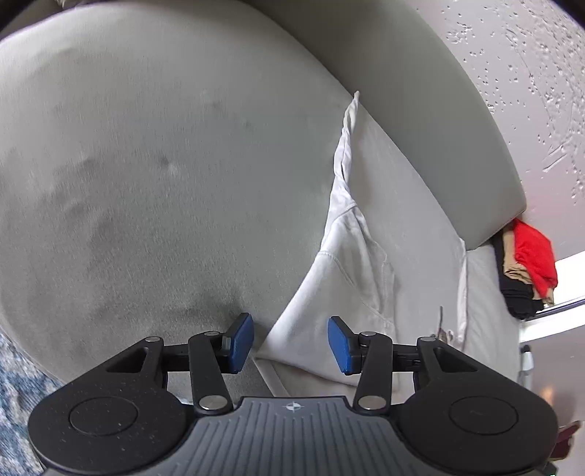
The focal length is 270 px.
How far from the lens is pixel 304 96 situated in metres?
0.305

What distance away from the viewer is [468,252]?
0.609 metres

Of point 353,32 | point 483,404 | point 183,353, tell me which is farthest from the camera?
point 353,32

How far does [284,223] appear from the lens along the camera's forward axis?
0.199 metres

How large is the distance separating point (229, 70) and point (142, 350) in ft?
0.872

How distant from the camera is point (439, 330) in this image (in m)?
0.337

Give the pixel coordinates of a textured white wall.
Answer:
(529, 55)

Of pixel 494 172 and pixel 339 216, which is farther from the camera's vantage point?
pixel 494 172

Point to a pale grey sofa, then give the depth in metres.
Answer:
(139,176), 0.134 metres

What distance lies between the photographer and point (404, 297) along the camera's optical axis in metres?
0.286

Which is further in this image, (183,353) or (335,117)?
(335,117)

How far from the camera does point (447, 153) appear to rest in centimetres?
51.2

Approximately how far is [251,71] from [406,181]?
313 mm

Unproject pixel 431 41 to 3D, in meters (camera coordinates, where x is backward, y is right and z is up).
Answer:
(-0.391, 0.286, 0.459)

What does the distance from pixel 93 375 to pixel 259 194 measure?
160mm

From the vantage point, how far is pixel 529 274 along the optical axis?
1.701ft

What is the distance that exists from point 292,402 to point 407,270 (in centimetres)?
29.5

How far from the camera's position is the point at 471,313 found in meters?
0.486

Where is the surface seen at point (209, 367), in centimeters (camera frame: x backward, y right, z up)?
(-7.7, -2.7, -3.3)

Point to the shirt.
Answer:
(351,264)
